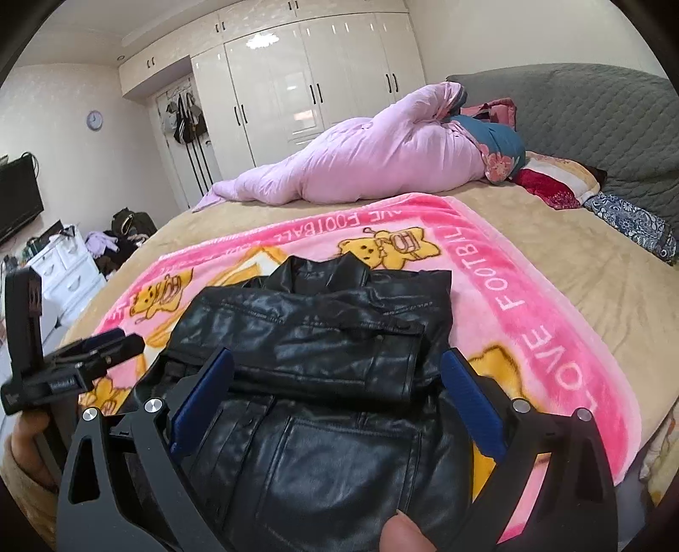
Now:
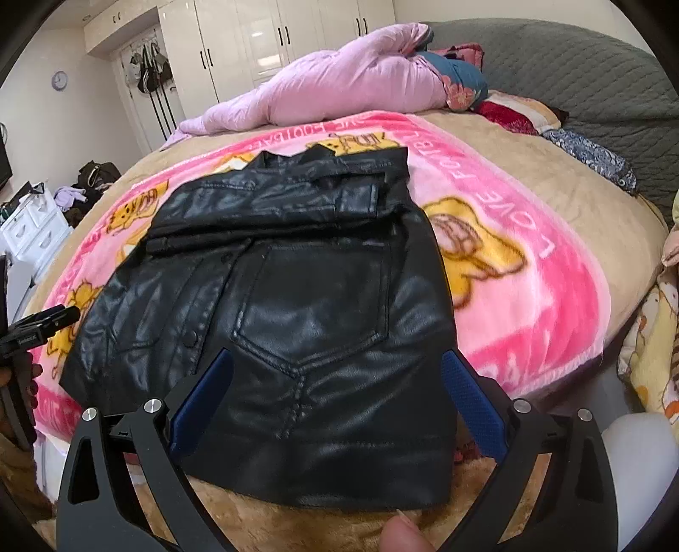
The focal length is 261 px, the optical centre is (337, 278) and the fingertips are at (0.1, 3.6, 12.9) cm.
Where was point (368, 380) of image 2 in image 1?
out of view
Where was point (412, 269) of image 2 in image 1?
[439, 478]
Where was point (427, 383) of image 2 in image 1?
out of view
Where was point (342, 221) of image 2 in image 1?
[371, 398]
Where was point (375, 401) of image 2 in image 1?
out of view
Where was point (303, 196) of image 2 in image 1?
[330, 353]
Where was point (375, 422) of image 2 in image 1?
out of view
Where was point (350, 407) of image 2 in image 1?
out of view
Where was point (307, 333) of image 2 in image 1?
[326, 533]
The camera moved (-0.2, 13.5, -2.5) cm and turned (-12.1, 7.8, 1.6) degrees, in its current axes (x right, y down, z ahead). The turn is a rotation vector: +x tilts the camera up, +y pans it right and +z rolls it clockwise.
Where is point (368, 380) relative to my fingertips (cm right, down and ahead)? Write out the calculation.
Same point in image 1: out of view, so can't triangulate
Depth ≈ 15.9 cm
Right of the camera ≈ 2.0 cm
Down from the camera ≈ 6.6 cm
From the fingertips = (right, down, depth) - fingertips = (2.0, 6.6, 15.9) - (0.1, 3.6, 12.9) = (1.9, 3.0, 3.0) cm
Between the fingers? no
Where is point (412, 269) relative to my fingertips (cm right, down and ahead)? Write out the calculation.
Same point in image 1: (439, 478)
Lens distortion: too large to triangulate
Depth ≈ 21.9 cm
Right of the camera ≈ 6.5 cm
Down from the camera ≈ -0.8 cm
From the fingertips = (right, down, depth) - fingertips = (6.5, -0.8, 21.9) - (0.1, 3.6, 12.9) = (6.4, -4.4, 9.0) cm
Between the fingers? no
